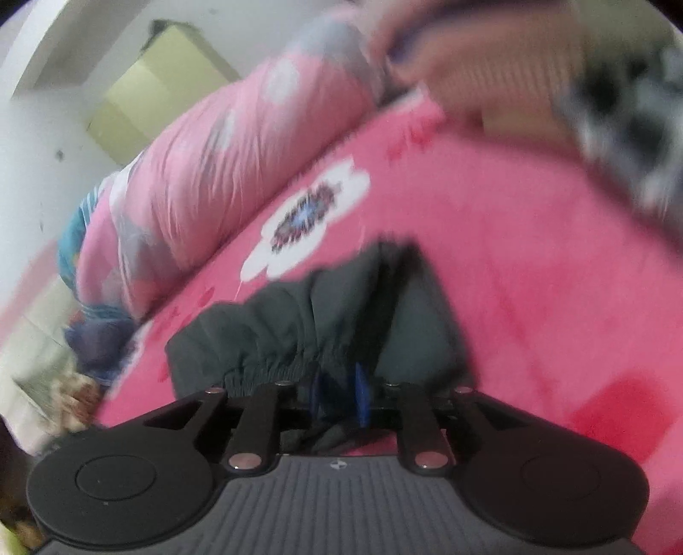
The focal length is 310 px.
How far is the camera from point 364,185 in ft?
1.397

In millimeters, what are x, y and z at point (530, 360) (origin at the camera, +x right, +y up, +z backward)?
(89, -32, -128)

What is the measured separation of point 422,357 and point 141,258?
27.41 inches

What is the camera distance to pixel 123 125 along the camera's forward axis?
1.731 m

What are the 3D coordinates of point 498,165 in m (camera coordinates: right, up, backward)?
(0.153, 0.121, -0.262)

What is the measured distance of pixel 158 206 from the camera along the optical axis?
59.6 cm

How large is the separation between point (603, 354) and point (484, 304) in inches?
3.00

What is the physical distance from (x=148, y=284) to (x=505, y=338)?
0.764 m

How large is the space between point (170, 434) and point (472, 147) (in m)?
0.375

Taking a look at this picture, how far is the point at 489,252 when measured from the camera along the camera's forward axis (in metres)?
0.194

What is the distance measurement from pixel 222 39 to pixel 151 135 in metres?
0.938

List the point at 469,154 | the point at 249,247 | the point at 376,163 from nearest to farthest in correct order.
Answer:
the point at 469,154 → the point at 376,163 → the point at 249,247

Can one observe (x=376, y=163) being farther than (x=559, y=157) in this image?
Yes

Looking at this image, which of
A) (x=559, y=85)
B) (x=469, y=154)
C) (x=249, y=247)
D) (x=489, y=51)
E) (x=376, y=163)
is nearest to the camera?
(x=559, y=85)

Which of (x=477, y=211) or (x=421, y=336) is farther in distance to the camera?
(x=477, y=211)

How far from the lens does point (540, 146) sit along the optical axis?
237 millimetres

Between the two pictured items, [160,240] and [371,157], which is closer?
[371,157]

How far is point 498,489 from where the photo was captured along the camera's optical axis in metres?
0.045

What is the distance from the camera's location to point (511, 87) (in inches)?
8.46

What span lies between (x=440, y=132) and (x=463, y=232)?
0.827ft

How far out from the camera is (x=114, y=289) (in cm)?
69.9

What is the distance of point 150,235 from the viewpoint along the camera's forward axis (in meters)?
0.611

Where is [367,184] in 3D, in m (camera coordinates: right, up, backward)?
(0.039, 0.146, -0.421)
